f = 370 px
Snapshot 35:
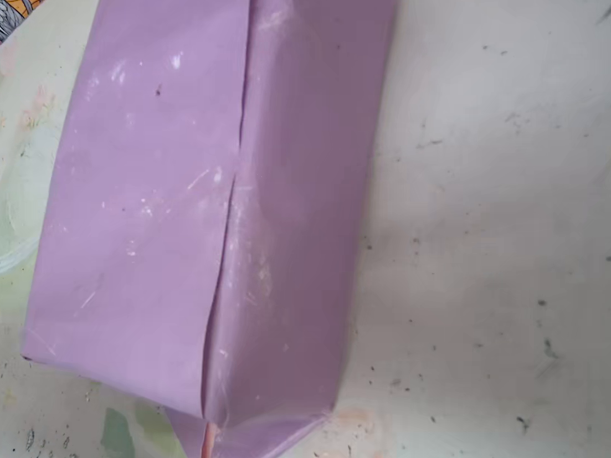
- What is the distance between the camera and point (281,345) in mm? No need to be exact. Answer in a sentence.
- The distance from the camera to point (281,345) comes out to 125 mm.
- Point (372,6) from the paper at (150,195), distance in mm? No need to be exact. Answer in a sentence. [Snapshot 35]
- Going straight from point (372,6) to the paper at (150,195) covers 121 mm.
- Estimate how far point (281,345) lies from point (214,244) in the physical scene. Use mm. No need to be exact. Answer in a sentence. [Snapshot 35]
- Taking depth into account, point (214,244) and point (281,345) are 40 mm apart.
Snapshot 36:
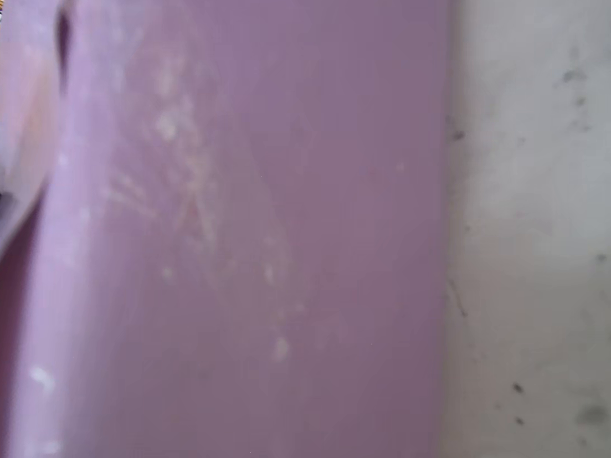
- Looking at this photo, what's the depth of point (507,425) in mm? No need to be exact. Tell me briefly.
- Point (507,425) has a depth from the camera of 75 mm.
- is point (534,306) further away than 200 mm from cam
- No
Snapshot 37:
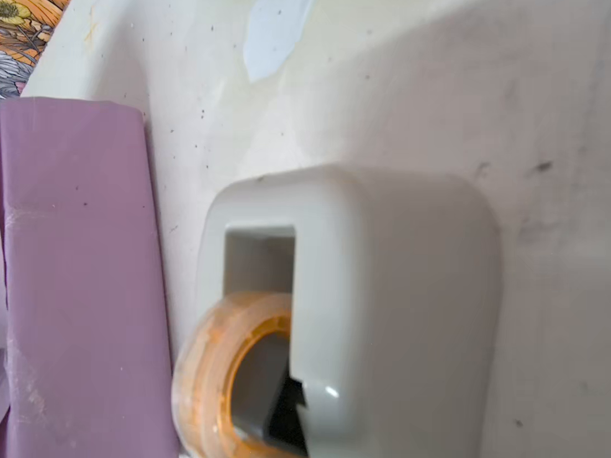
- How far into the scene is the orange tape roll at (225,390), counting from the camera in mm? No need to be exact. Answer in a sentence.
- The range from the camera to the orange tape roll at (225,390) is 72 mm.
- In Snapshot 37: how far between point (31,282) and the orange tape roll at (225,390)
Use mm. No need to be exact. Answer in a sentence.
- Going straight from point (31,282) to the orange tape roll at (225,390) covers 139 mm.
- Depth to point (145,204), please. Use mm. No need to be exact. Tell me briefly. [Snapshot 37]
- From the lens, point (145,204) is about 209 mm away.
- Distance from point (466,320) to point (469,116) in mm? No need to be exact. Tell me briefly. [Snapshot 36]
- The Euclidean distance from point (469,116) to point (466,320) measures 40 mm.
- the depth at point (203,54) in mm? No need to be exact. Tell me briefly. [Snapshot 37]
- The camera is separated from point (203,54) by 188 mm.
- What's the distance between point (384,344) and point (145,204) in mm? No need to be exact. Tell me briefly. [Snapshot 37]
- The 3D distance between point (384,344) and point (145,204) comes to 181 mm.
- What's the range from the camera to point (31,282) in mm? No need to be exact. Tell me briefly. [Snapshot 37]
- The distance from the camera to point (31,282) is 154 mm.
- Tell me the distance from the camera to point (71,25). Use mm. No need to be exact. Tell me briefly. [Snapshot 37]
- Point (71,25) lies at roughly 346 mm from the camera.
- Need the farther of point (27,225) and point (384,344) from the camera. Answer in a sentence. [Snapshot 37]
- Of point (27,225) and point (384,344), the one with the larger depth is point (27,225).
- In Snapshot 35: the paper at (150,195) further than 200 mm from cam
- No
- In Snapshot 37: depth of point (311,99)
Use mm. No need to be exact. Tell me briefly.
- By my estimate, point (311,99) is 140 mm from the camera.
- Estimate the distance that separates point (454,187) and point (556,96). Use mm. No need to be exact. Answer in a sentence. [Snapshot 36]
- The direct distance between point (454,187) and point (556,96) works out to 21 mm.
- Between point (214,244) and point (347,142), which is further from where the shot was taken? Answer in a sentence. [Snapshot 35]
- Of point (347,142) and point (214,244), the more distant from the viewpoint is point (347,142).
